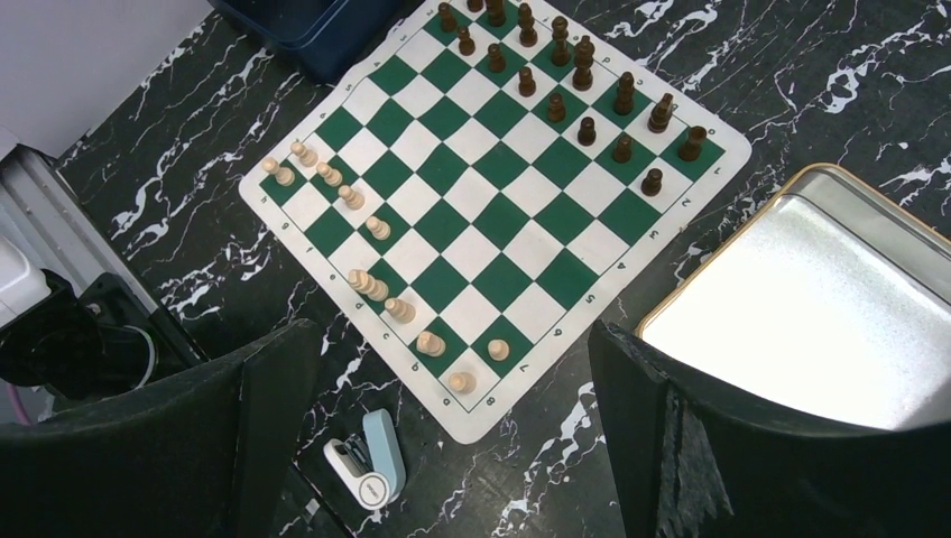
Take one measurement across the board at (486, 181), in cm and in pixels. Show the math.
True size ≈ 33.3 cm
Edge pixels: (350, 319), (617, 50)
Apparent size = sqrt((617 - 350)^2 + (319 - 50)^2) = 379 px
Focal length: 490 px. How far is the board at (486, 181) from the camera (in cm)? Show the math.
Depth = focal length * true size / apparent size = 490 * 33.3 / 379 = 43.1 cm
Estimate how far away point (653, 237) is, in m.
0.384
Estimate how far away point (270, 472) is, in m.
0.114
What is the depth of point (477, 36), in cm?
46.2
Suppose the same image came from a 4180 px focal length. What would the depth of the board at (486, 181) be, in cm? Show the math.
Depth = focal length * true size / apparent size = 4180 * 33.3 / 379 = 367.3 cm
